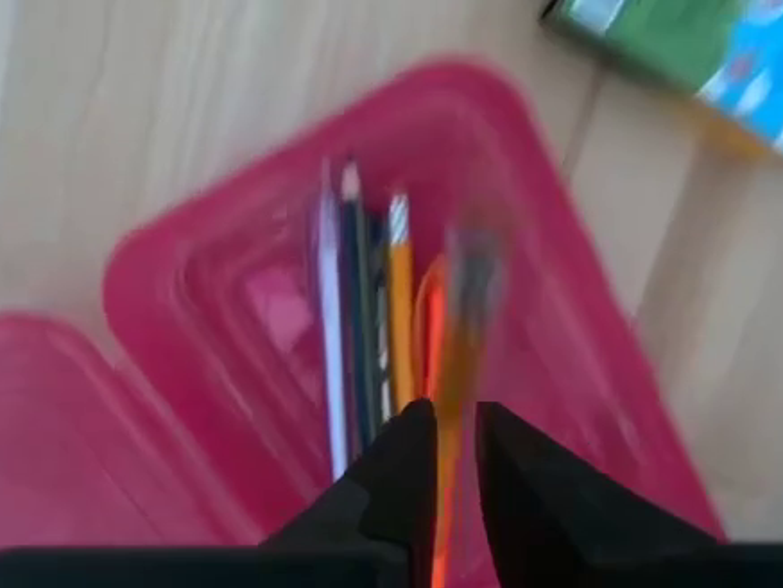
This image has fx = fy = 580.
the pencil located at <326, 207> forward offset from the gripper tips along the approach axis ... 0.103 m
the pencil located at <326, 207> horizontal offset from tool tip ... 0.037 m to the left
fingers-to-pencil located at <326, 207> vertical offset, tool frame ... 0.027 m up
